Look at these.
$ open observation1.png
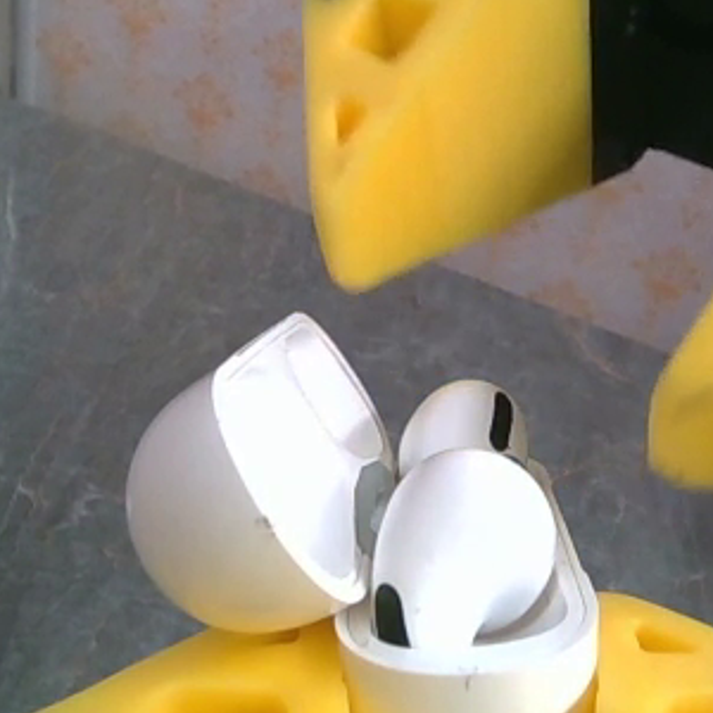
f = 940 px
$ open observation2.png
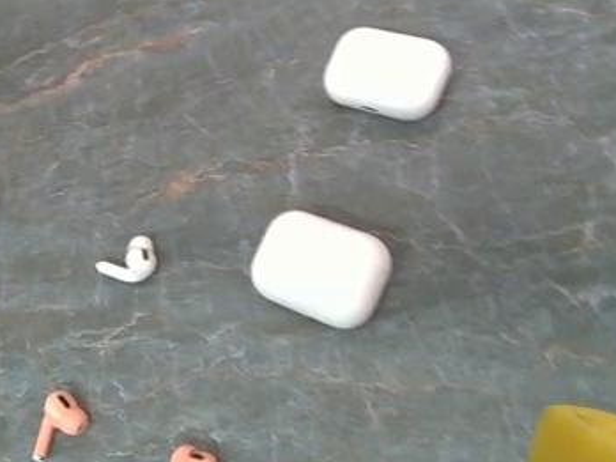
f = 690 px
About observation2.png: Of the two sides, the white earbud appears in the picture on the left.
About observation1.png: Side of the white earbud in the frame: right.
